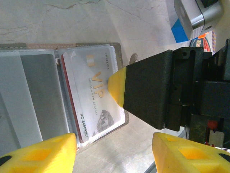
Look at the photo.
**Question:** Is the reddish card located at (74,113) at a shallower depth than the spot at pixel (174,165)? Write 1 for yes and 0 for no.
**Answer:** 0

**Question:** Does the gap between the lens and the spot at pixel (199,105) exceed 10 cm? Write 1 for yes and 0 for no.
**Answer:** 0

